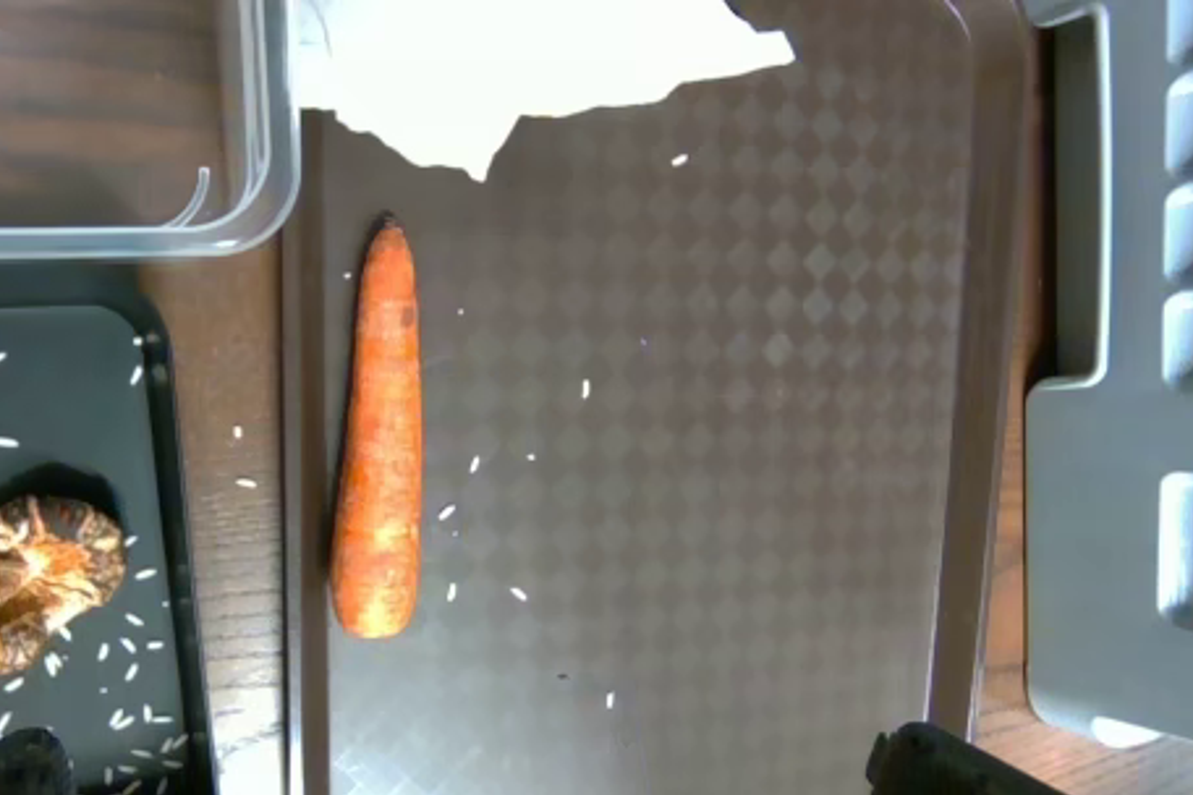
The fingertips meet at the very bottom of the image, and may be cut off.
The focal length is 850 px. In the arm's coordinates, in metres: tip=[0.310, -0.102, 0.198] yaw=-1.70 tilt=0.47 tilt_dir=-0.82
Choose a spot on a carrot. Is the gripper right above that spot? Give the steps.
Carrot: pixel (378, 513)
Going straight down, the gripper lands at: (290, 515)
Error right in the picture ~ 0.026 m
Error up in the picture ~ 0.002 m
Picture right, in the arm's axes = (cos(yaw), sin(yaw)) = (cos(-1.70), sin(-1.70)) = (-0.129, -0.992)
Picture up, in the arm's axes = (-sin(yaw), cos(yaw)) = (0.992, -0.129)
Move = error right * picture right + error up * picture up = 0.026 * (-0.129, -0.992) + 0.002 * (0.992, -0.129) = (-0.001, -0.026) m
Goal = tip + move = (0.310, -0.102) + (-0.001, -0.026) = (0.309, -0.128) m
Distance to move = sqrt((-0.001)**2 + (-0.026)**2) = 0.026 m
Lined up (within 0.02 m)? 0.026 >= 0.02, so no
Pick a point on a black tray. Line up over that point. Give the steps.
Black tray: pixel (69, 317)
Going straight down, the gripper lands at: (290, 515)
Error right in the picture ~ -0.066 m
Error up in the picture ~ 0.064 m
Picture right, in the arm's axes = (cos(yaw), sin(yaw)) = (cos(-1.70), sin(-1.70)) = (-0.129, -0.992)
Picture up, in the arm's axes = (-sin(yaw), cos(yaw)) = (0.992, -0.129)
Move = error right * picture right + error up * picture up = -0.066 * (-0.129, -0.992) + 0.064 * (0.992, -0.129) = (0.072, 0.057) m
Goal = tip + move = (0.310, -0.102) + (0.072, 0.057) = (0.382, -0.045) m
Distance to move = sqrt(0.072**2 + 0.057**2) = 0.092 m
Lined up before moving (within 0.02 m)? 0.092 >= 0.02, so no
